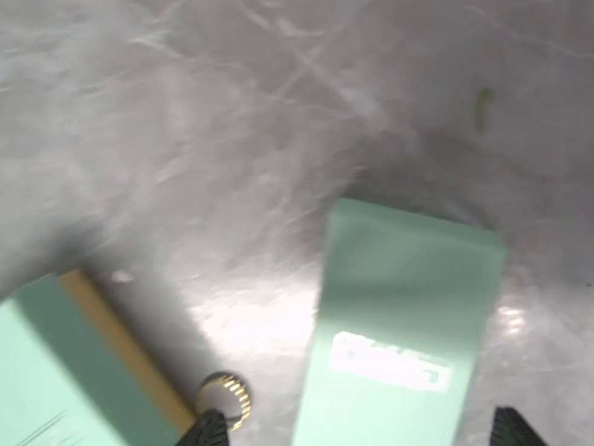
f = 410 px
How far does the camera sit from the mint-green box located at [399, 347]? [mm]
124mm.

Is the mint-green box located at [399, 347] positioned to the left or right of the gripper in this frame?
Right.

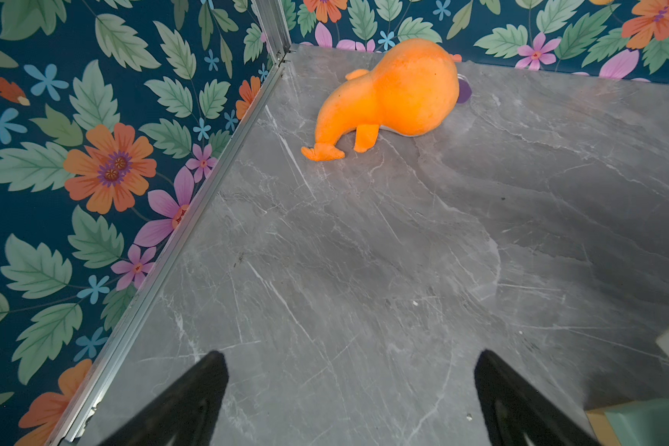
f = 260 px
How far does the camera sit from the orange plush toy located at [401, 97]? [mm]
321mm.

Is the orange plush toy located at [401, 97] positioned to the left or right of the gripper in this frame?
Right.

